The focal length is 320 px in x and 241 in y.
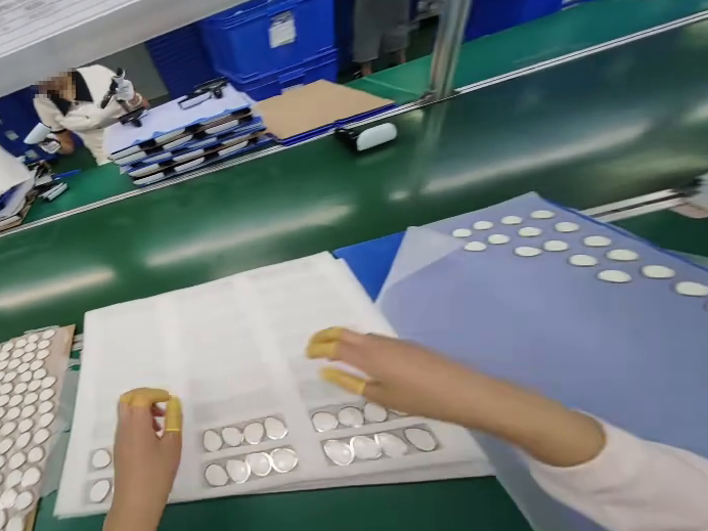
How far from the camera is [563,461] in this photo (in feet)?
1.00

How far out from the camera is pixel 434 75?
1.03m

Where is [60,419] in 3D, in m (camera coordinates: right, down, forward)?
(-0.445, 0.347, 0.414)

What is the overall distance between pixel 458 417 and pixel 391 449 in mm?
188

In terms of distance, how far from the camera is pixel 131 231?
115.8cm

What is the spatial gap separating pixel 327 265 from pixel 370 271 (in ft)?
0.23

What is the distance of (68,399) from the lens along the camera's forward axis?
431 mm

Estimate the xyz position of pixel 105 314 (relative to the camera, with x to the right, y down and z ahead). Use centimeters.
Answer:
(-42.9, 13.4, 48.9)

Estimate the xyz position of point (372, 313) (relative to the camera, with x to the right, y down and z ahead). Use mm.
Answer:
(19, 90, 543)

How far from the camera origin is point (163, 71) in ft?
9.34

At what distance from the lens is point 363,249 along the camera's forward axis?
679 millimetres

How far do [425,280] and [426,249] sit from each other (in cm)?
8.0

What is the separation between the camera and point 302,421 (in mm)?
442

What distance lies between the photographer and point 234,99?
0.90 metres

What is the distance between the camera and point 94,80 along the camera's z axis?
0.83 metres
